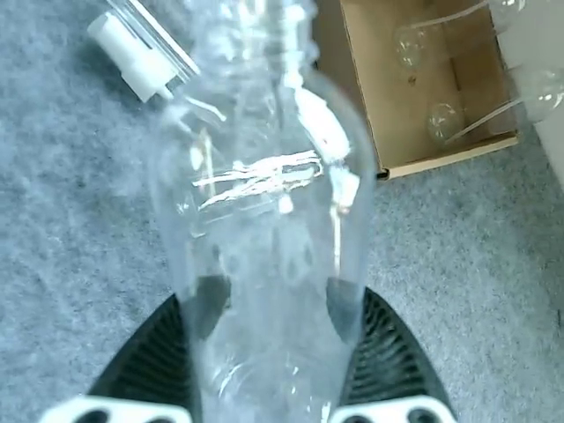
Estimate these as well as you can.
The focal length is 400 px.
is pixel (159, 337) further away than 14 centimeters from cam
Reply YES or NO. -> NO
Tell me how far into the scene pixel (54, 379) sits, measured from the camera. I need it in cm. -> 18.3 centimeters
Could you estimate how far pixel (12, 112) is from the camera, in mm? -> 185 millimeters
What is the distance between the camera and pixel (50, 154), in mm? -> 192 millimeters
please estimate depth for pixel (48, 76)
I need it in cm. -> 19.4 centimeters
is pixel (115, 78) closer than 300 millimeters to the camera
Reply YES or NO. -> YES
